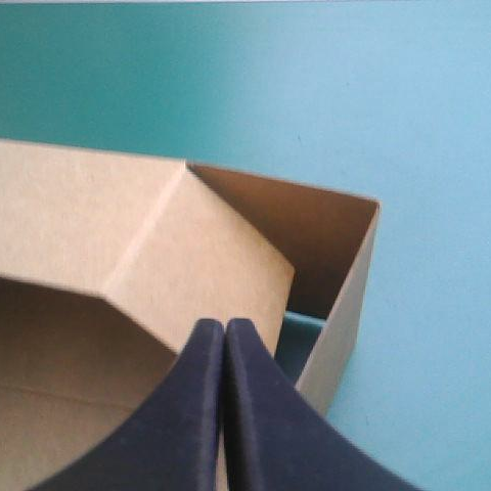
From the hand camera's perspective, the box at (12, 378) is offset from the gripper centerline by 20.2 cm down.
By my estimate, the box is 42.9 cm from the camera.
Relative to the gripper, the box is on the left.
